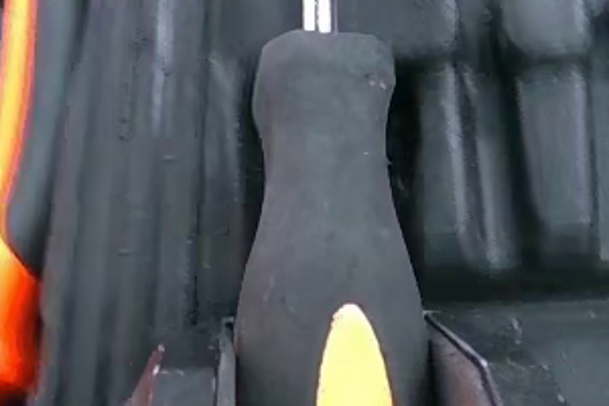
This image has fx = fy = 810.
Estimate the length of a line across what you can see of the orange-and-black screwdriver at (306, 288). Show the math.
Real size ≈ 1.9 cm
Edge pixels: (242, 288), (417, 288)
Apparent size = 417 - 242 = 175 px
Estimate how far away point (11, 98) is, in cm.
12.2
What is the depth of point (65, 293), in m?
0.108
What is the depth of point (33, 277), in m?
0.114
